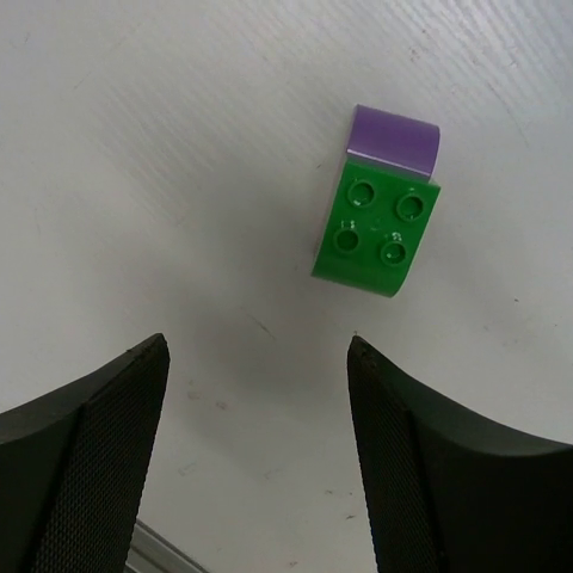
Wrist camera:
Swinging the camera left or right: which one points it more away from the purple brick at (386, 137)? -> left
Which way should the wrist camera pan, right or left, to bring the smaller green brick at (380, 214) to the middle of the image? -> right
